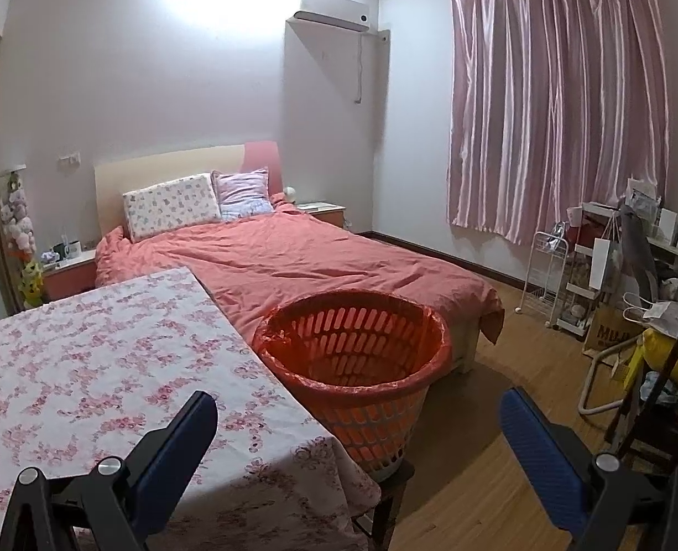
**Question:** Is there a bed in this image? Yes or no?
**Answer:** yes

**Question:** What's the depth to the orange basket? It may not be in the frame, in which case answer "not visible".
**Answer:** 61.4 cm

**Question:** Length of the straight line joining the wooden floor at (472, 494) and the spot at pixel (581, 57)? It may not be in the frame, in which case answer "not visible".
**Answer:** 249.8 cm

